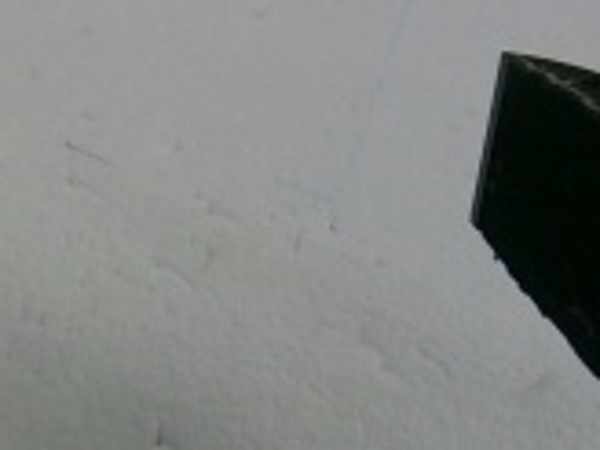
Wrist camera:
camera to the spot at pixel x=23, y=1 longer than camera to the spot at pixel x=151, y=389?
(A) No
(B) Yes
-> B
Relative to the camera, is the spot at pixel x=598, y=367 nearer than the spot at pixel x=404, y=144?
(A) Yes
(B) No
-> A
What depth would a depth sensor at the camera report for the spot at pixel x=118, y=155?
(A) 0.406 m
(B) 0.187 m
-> B
